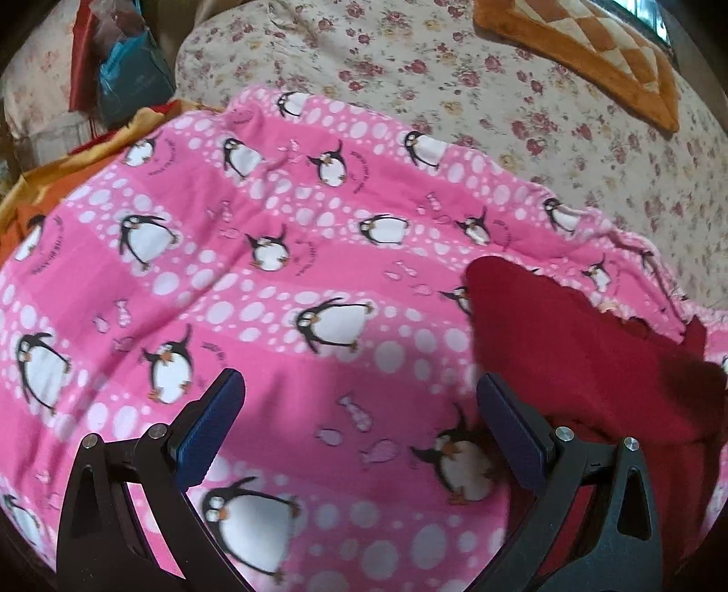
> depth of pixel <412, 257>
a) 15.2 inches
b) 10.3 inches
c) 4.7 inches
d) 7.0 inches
b
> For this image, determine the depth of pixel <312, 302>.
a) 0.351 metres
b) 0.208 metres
b
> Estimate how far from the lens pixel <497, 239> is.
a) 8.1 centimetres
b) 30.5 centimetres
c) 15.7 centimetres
b
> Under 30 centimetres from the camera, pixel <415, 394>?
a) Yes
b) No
a
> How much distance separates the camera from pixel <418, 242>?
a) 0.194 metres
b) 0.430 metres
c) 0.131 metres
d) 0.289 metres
d
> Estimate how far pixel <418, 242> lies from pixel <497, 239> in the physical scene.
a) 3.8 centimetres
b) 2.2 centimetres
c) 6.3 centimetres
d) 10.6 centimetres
d
